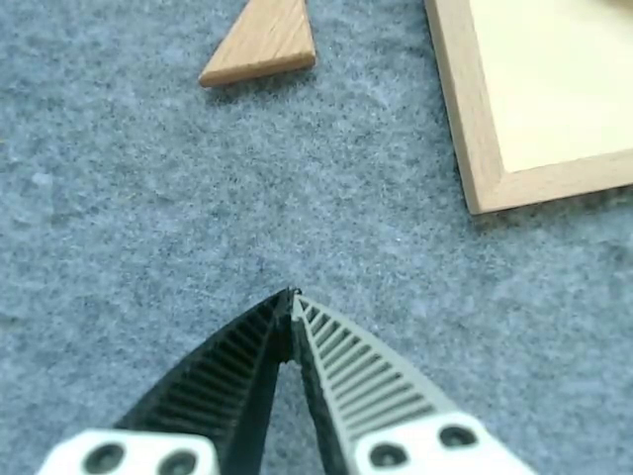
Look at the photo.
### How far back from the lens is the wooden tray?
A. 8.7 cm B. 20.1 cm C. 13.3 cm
C

